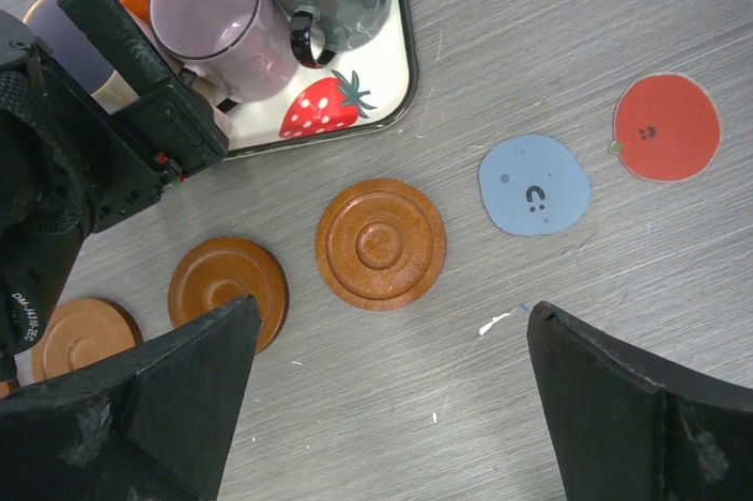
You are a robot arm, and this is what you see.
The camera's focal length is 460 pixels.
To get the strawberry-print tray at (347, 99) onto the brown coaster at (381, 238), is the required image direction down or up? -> Down.
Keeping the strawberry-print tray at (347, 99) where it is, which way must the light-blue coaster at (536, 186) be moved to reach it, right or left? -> Left.
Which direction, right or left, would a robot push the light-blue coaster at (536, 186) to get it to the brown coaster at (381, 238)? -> Left.
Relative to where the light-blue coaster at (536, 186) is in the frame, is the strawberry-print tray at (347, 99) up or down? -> Up.
